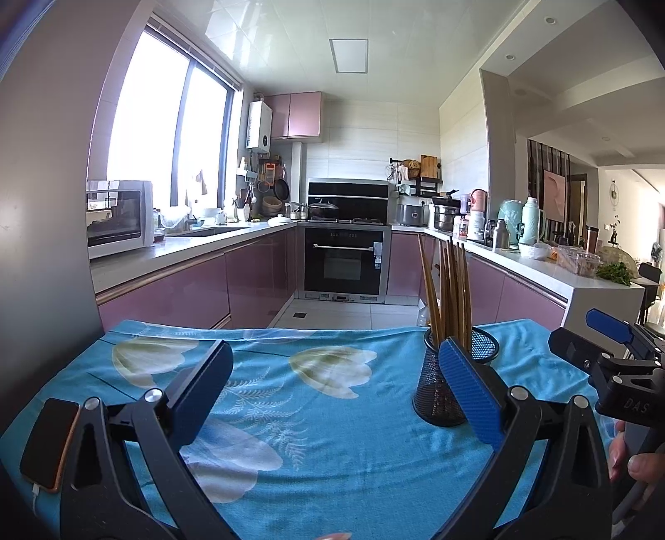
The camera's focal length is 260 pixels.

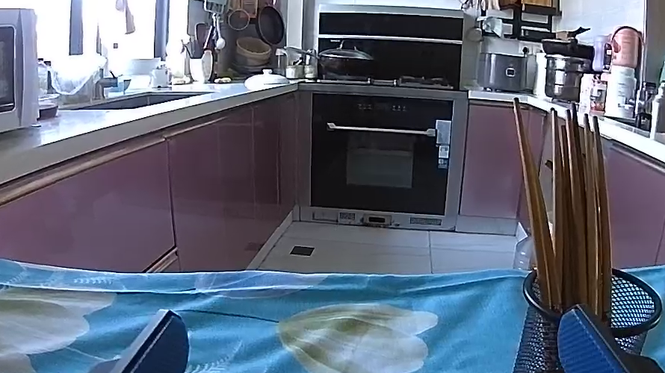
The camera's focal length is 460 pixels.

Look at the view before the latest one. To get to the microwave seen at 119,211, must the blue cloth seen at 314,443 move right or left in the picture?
Left.

